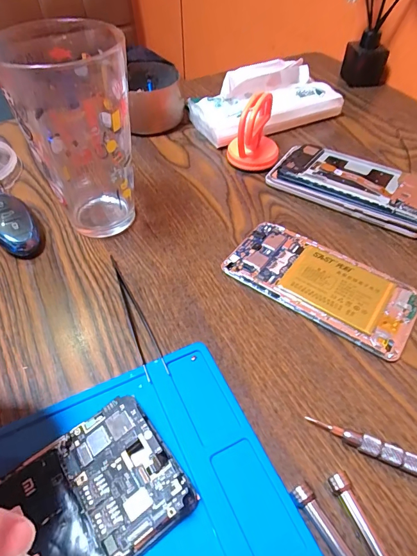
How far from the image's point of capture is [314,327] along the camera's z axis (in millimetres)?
266

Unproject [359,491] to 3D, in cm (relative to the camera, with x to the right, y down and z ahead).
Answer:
(8.1, 11.5, 20.1)

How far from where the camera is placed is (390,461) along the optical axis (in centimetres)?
20.5

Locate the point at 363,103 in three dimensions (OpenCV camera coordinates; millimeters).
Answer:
(201, -226, 484)

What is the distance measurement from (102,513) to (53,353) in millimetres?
110

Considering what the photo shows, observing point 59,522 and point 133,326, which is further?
point 133,326

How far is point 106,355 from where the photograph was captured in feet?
0.831

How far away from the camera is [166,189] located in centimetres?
37.8

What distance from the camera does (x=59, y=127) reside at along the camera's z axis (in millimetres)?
308

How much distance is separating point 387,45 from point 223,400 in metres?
0.525

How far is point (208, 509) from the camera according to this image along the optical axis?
194 millimetres

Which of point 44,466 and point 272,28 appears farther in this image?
point 272,28

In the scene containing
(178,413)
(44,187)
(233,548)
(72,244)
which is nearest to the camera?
(233,548)

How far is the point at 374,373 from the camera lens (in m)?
0.245

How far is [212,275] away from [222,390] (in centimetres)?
9.7

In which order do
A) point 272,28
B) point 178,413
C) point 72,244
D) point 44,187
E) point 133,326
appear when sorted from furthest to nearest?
point 272,28 → point 44,187 → point 72,244 → point 133,326 → point 178,413

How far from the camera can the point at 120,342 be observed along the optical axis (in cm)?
26.0

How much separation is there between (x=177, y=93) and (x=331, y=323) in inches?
12.60

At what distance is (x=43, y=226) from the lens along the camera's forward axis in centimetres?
33.9

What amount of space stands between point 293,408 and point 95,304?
0.522ft

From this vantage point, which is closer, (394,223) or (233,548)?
(233,548)

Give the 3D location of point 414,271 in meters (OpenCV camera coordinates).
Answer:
(0.166, -0.005, 0.301)

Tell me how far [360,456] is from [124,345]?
0.534ft
